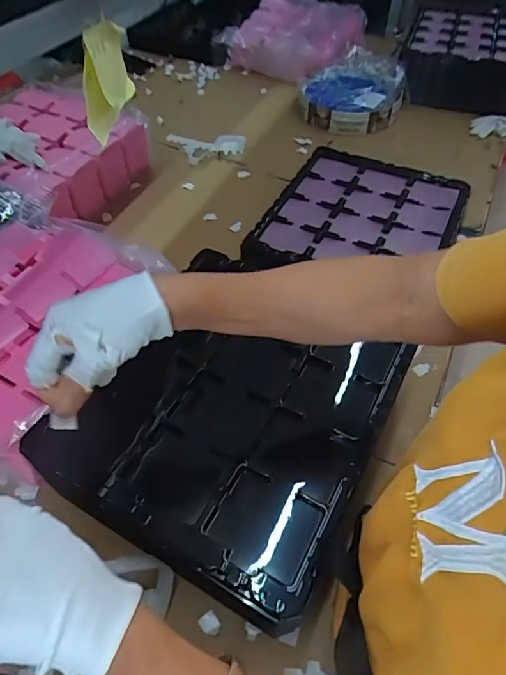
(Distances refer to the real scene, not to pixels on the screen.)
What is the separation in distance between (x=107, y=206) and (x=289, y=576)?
67.7 cm

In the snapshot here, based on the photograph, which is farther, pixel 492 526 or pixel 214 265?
pixel 214 265

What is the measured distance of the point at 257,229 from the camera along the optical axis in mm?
752

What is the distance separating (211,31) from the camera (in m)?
0.849

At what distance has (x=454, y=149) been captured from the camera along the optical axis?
3.167ft

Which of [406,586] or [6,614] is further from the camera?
[406,586]

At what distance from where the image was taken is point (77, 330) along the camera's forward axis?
31.6cm

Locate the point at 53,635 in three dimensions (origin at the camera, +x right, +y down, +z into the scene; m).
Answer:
(-0.099, 0.148, 0.224)

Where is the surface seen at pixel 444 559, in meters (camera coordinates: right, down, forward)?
(0.108, 0.125, 0.253)

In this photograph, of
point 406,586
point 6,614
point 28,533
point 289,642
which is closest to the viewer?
point 6,614

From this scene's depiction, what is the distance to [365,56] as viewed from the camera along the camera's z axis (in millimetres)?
672

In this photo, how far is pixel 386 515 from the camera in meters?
0.330

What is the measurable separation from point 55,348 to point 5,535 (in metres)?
0.131

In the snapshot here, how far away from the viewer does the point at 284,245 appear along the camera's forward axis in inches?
29.68

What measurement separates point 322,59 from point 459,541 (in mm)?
711

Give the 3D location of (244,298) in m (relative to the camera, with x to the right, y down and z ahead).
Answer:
(-0.007, -0.030, 0.354)

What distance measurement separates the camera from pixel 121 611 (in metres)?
0.239

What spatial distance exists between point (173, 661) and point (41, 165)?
0.703 meters

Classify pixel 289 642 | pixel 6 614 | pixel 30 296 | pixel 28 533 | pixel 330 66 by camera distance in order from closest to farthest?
pixel 6 614 → pixel 28 533 → pixel 289 642 → pixel 30 296 → pixel 330 66

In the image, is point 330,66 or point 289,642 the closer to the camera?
point 289,642

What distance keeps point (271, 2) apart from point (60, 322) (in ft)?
1.869

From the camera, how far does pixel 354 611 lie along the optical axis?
0.355 m

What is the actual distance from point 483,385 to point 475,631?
4.95 inches
